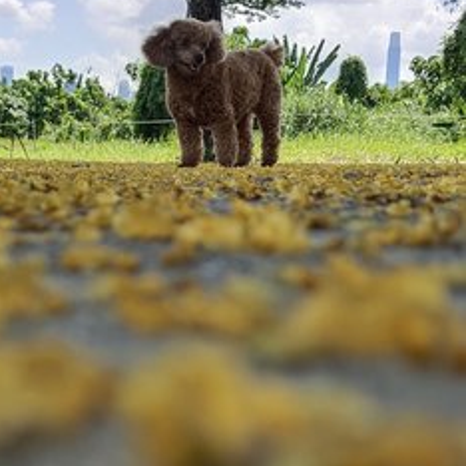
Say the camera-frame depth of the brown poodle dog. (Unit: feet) 12.5 feet
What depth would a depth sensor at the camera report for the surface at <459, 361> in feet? 5.2 feet
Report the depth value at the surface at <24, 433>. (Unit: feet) 4.9 feet
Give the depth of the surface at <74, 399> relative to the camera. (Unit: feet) 4.9 feet
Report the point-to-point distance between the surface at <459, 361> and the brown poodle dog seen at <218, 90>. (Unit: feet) 7.7 feet
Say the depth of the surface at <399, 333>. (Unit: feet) 5.2 feet
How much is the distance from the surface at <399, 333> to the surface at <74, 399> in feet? 1.2 feet
